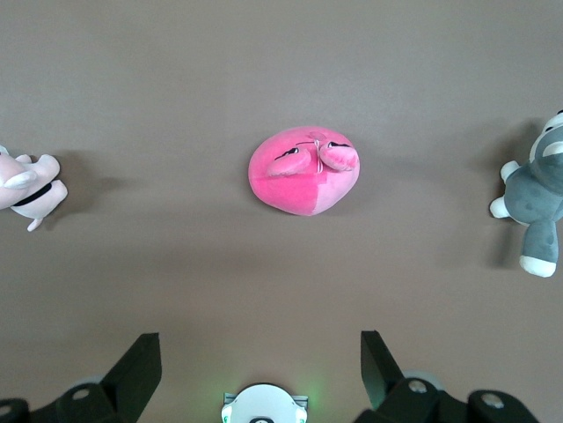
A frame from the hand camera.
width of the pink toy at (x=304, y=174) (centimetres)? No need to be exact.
19
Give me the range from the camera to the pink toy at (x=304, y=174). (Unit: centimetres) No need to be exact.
51
